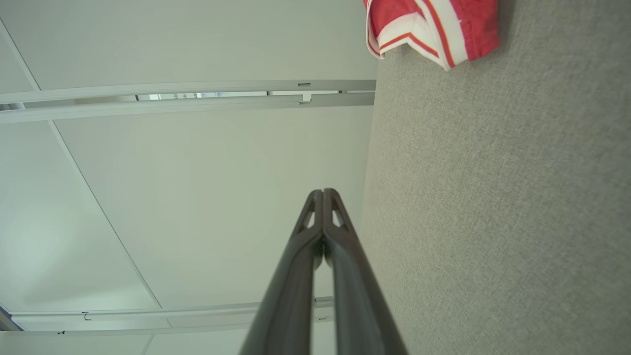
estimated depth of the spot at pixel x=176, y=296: 1152 mm.
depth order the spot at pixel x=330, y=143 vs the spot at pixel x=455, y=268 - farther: The spot at pixel x=330, y=143.
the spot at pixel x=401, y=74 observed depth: 292 mm.
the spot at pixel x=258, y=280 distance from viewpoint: 1115 mm.
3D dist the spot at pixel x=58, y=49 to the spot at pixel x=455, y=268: 992 mm.
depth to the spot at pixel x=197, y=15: 602 mm.
